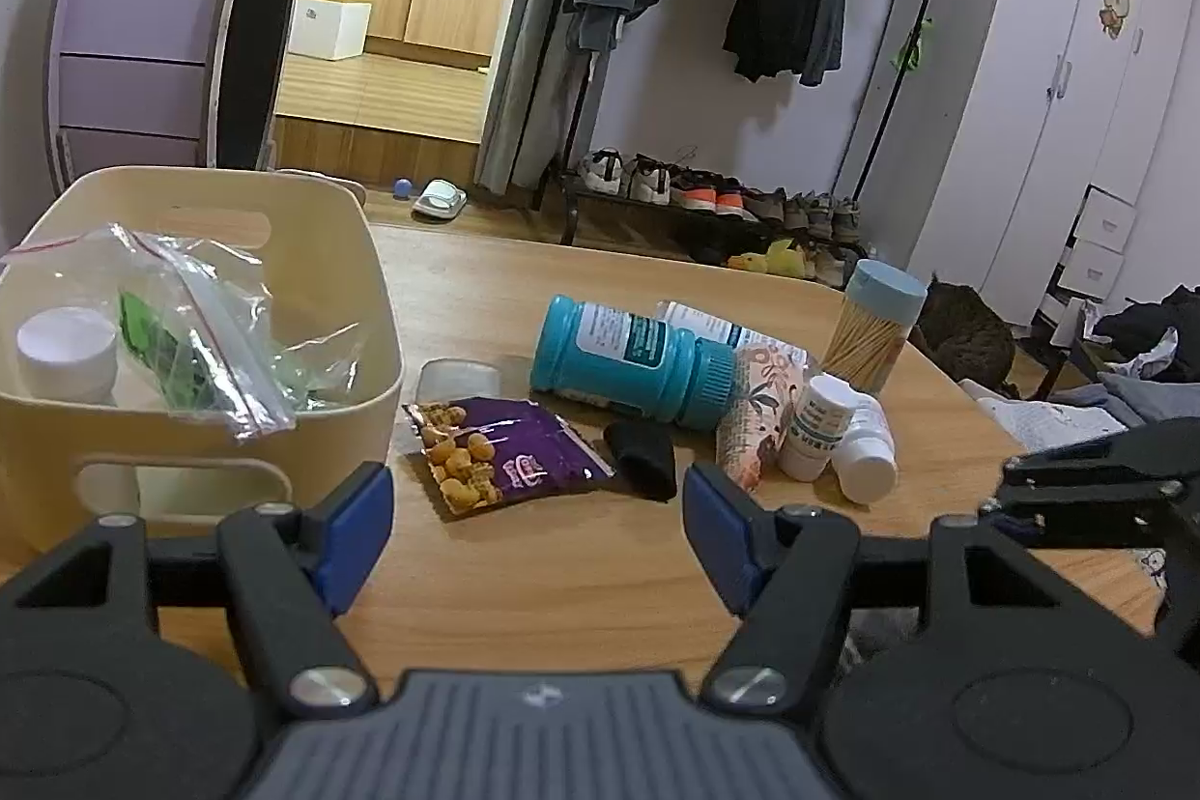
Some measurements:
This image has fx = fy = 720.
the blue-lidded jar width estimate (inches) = 2
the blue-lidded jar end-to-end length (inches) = 4
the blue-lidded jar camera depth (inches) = 13
